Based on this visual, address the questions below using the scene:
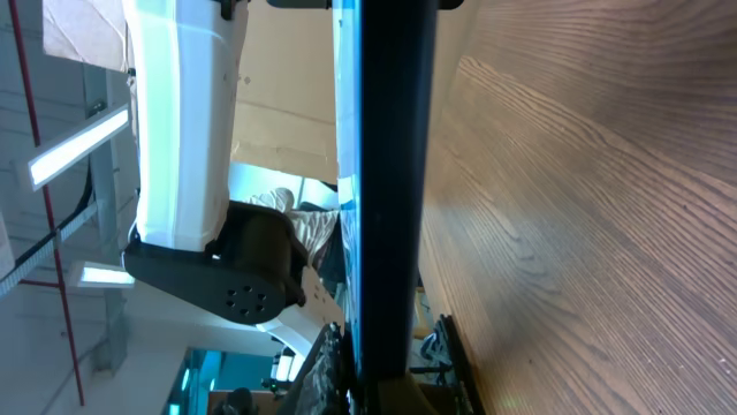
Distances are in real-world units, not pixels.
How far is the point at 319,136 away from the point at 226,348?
5.005 meters

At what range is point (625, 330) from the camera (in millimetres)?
311

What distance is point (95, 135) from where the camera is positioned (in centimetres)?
372.8

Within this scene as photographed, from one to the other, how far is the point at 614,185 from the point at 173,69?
0.376m

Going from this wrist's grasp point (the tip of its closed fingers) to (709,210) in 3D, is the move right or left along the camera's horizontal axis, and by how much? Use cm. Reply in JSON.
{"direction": "right", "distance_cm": 24.5}

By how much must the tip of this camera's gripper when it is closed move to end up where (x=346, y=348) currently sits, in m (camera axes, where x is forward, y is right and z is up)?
(-0.018, -0.004, 0.006)

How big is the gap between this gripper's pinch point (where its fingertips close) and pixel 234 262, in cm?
22.0

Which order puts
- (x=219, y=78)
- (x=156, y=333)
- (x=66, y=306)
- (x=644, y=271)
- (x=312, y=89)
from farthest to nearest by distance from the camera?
(x=156, y=333) > (x=66, y=306) > (x=312, y=89) > (x=644, y=271) > (x=219, y=78)

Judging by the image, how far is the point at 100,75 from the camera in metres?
3.914

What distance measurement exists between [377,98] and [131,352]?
6.132m

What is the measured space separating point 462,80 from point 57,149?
4.010m

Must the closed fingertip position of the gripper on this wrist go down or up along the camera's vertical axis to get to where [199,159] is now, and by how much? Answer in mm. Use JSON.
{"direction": "up", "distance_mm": 66}

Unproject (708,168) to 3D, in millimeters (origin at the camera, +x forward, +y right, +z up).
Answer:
(269, 249, 27)

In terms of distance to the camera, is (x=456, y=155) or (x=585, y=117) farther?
(x=456, y=155)

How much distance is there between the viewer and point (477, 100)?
68.5 centimetres

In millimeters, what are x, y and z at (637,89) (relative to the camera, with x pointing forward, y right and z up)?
(342, 251, 108)

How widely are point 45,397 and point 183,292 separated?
19.124 ft

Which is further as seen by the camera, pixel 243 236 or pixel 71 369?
pixel 71 369

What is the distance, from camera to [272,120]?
876 millimetres

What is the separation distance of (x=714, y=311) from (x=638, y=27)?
0.264 m

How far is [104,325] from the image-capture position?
4855 millimetres

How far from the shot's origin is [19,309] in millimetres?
3963

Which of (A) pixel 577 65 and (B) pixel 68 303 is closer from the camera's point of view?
(A) pixel 577 65

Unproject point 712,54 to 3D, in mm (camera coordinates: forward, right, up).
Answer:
(281, 263, 114)

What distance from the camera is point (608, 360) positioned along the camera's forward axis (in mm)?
321

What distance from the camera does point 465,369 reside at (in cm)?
53.7

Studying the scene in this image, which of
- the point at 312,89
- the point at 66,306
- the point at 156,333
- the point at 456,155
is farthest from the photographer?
the point at 156,333
